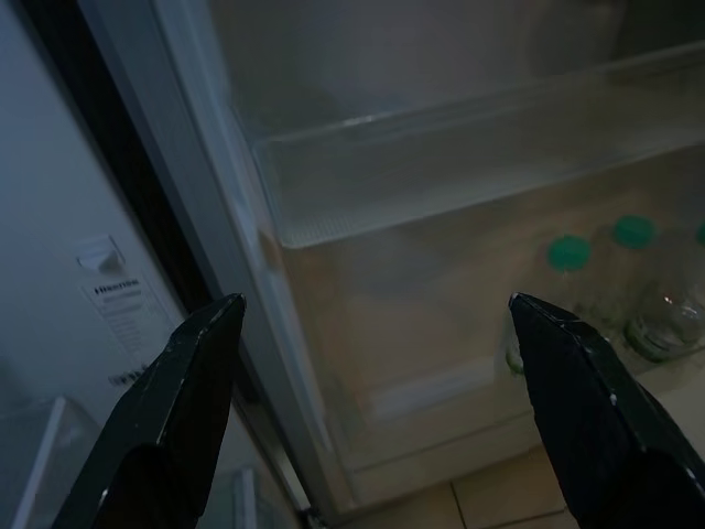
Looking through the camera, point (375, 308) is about 44.4 cm away.
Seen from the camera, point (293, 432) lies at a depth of 51.9 cm.
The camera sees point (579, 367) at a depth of 7.8 cm.
